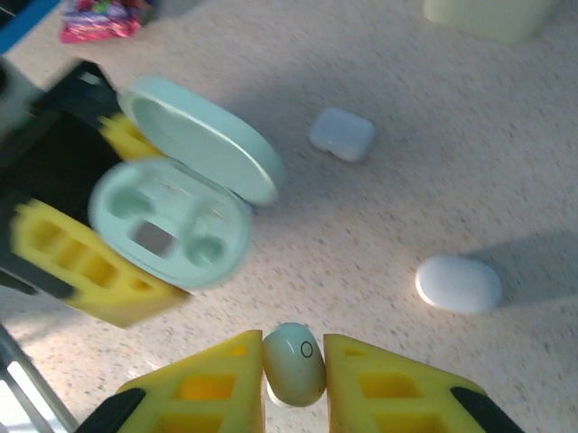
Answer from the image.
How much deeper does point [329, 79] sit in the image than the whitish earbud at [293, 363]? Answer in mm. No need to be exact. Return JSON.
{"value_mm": 292}

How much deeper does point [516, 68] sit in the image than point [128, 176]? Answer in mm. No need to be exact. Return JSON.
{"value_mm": 212}

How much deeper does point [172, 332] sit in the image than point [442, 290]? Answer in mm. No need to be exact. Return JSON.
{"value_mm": 53}

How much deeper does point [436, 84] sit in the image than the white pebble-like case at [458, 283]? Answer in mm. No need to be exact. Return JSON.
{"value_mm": 91}

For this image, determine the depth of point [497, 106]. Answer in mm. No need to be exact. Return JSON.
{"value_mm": 333}

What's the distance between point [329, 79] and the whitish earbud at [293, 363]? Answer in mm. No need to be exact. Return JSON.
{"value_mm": 349}

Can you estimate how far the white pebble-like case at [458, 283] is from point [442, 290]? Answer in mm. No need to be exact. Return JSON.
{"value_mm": 12}

